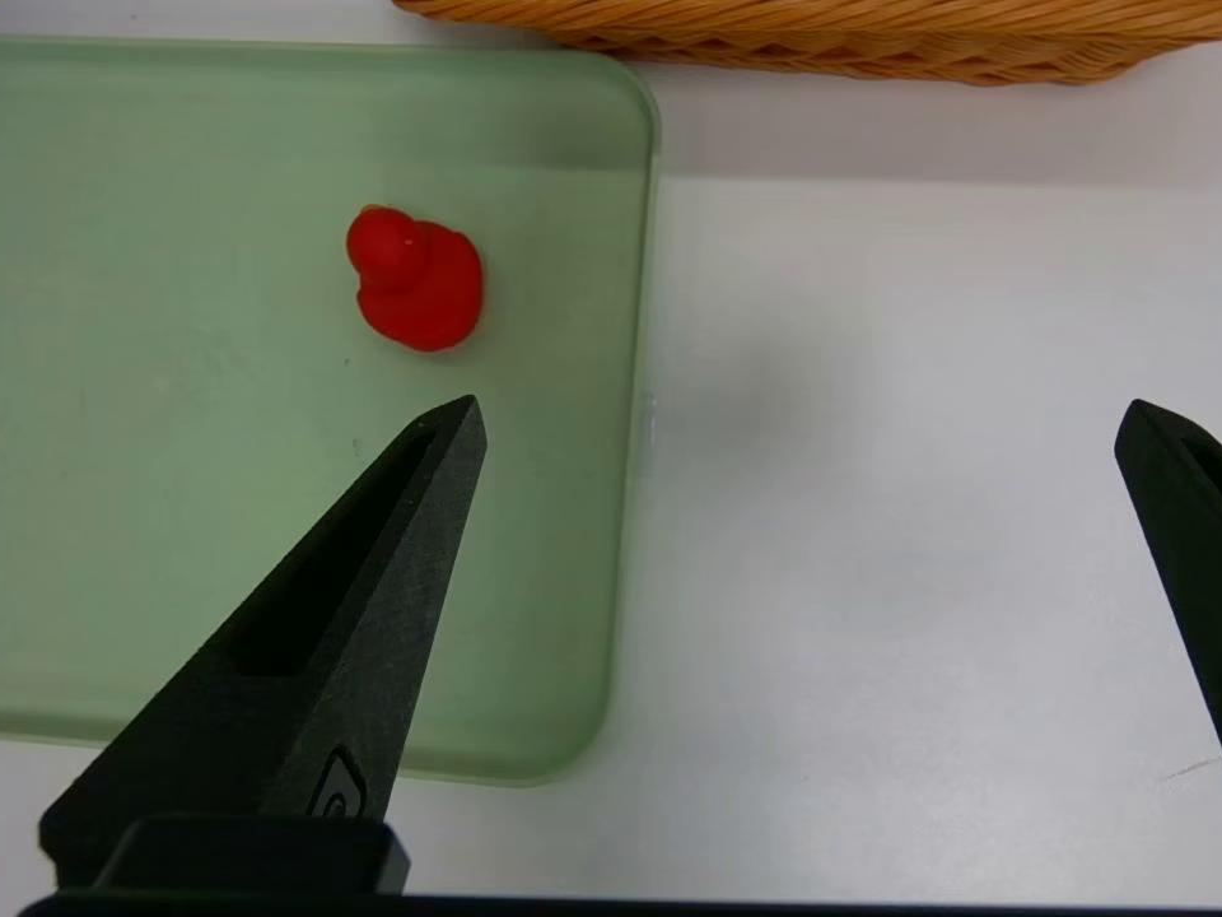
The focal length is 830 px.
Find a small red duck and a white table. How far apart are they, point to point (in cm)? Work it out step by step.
Small red duck: at (418, 280), depth ≈ 28.5 cm
White table: at (923, 510), depth ≈ 29.8 cm
Offset across the image ≈ 19.5 cm
Depth offset = 29.8 - 28.5 = 1.3 cm
Straight-line distance = √(offset across the image² + depth offset²) = √(19.5² + 1.3²) = 19.5 cm
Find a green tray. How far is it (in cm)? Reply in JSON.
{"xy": [97, 510], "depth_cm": 31.3}
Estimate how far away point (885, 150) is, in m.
0.315
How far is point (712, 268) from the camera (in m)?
0.313
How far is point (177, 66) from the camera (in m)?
0.331
